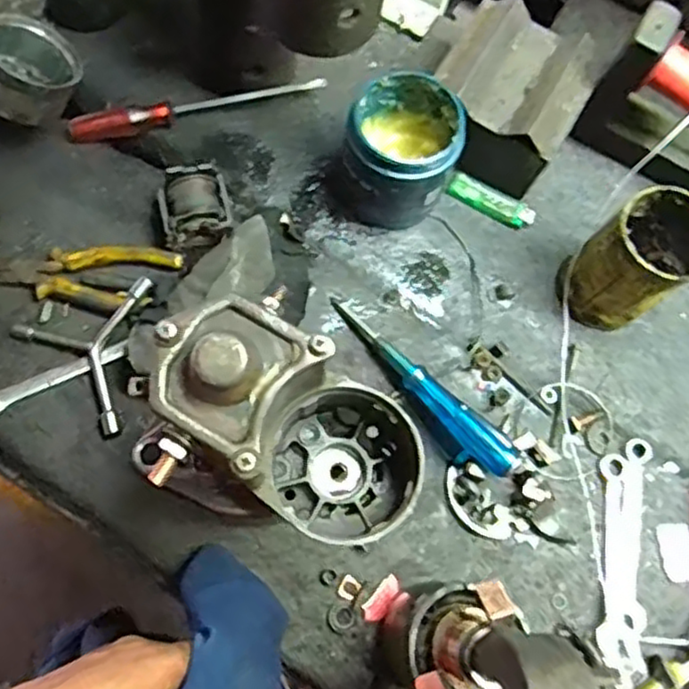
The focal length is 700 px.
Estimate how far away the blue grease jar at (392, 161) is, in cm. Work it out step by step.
Edges: (400, 71), (400, 230)
True size ≈ 13.3 cm
Size in pixels = 230 - 71 = 159 px
Depth = focal length · true size / size in pixels = 700 · 13.3 / 159 = 58.6 cm
